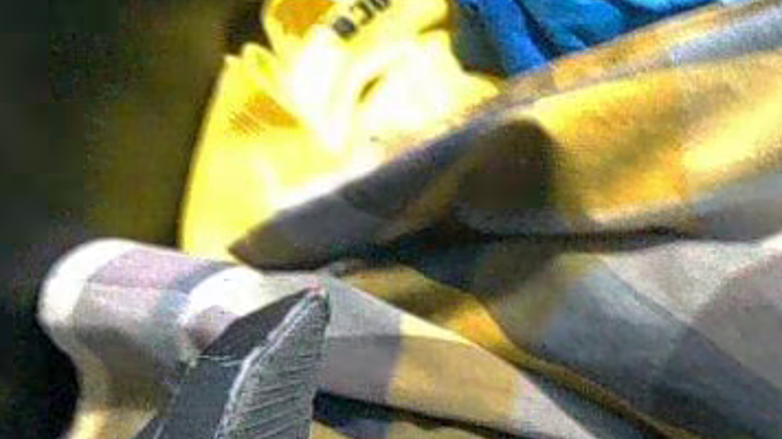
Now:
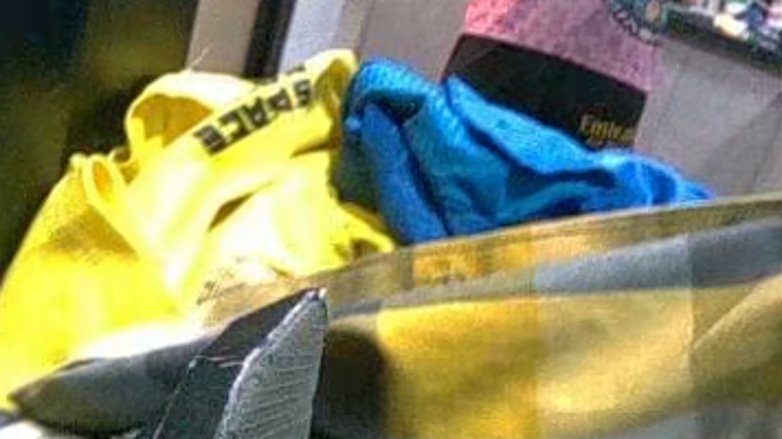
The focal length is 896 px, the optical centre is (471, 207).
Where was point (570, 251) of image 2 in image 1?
[695, 34]
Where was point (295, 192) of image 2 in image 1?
[425, 65]
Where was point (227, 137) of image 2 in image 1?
[356, 23]
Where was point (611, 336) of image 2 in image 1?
[744, 96]
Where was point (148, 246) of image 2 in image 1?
[310, 120]
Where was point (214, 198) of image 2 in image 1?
[356, 77]
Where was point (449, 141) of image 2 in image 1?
out of view
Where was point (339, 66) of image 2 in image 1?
out of view
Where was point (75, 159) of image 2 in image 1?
[229, 58]
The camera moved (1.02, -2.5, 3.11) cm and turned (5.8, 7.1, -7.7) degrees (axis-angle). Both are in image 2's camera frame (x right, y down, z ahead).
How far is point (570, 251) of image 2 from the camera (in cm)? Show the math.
In image 1: (695, 34)
Lens distortion: small
Corrected for the turn = (695, 34) rotated by (-5.8, -7.1, 7.7) degrees = (592, 152)
Parallax in y = 152 - 251 = -99 px
Pixels from centre = 152 - 207 = -55 px
Depth = (focal length * move down - pixels from centre * move ahead) / parallax = (896 * (-2.5) - (-55) * 3.11) / (-99) = (-2240 - (-171.05)) / (-99) = -2068.95 / (-99) = 20.9 cm
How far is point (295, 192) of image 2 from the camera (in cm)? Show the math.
In image 1: (425, 65)
Lens distortion: small
Corrected for the turn = (425, 65) rotated by (-5.8, -7.1, 7.7) degrees = (327, 143)
Parallax in y = 143 - 192 = -49 px
Pixels from centre = 143 - 207 = -64 px
Depth = (focal length * move down - pixels from centre * move ahead) / parallax = (896 * (-2.5) - (-64) * 3.11) / (-49) = (-2240 - (-199.04)) / (-49) = -2040.96 / (-49) = 41.7 cm
